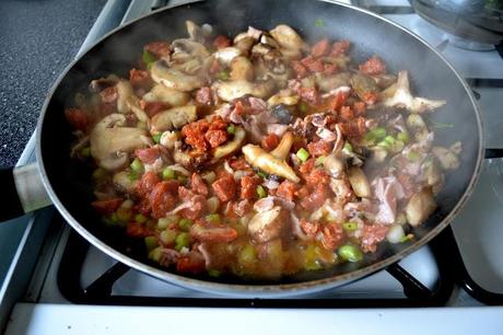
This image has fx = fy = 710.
Q1. What's the distance to the food in skillet at (259, 153) from the camera position?
a. 0.45 m
b. 0.29 m
A1. a. 0.45 m

Q2. Need the food in skillet at (259, 153)'s length.
a. 0.24 m
b. 0.46 m
A2. a. 0.24 m

Q3. How much jaw opening does the sliced mushroom at (410, 100) require?
a. 0.03 m
b. 0.01 m
c. 0.02 m
A3. a. 0.03 m

